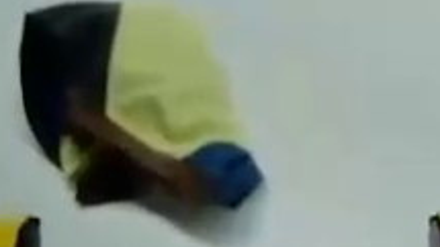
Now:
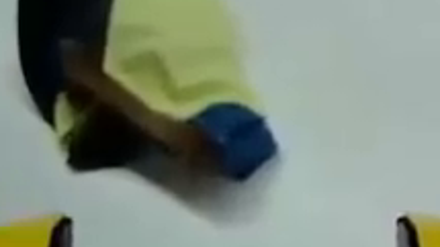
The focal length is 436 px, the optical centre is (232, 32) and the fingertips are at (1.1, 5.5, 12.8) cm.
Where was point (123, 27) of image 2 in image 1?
[122, 75]
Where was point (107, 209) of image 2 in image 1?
[114, 238]
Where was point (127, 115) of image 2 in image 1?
[129, 154]
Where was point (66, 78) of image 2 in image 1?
[70, 123]
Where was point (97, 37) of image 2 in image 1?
[98, 85]
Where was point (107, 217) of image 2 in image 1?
[115, 245]
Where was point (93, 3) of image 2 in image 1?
[93, 54]
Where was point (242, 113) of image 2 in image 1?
[233, 150]
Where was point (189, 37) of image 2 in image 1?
[183, 82]
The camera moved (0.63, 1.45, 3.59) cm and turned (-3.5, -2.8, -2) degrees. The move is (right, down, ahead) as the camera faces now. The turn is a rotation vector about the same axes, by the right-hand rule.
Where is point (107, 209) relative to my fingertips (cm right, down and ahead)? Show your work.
Match in image 1: (114, 238)
Lens distortion: too large to triangulate
Depth by eye: about 25.2 cm
Right of the camera: about -7.9 cm
Down from the camera: about 11.2 cm
Offset = (right, down, depth) - fingertips = (-7.9, 11.2, 25.2) - (1.1, 5.5, 12.8) = (-9.0, 5.7, 12.4) cm
Between the fingers? no
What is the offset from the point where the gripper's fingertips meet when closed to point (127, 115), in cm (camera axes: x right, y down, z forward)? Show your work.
Match in image 1: (129, 154)
Lens distortion: too large to triangulate
Depth by eye: about 26.6 cm
Right of the camera: about -6.6 cm
Down from the camera: about 5.2 cm
Offset = (right, down, depth) - fingertips = (-6.6, 5.2, 26.6) - (1.1, 5.5, 12.8) = (-7.7, -0.3, 13.8) cm
Between the fingers? no
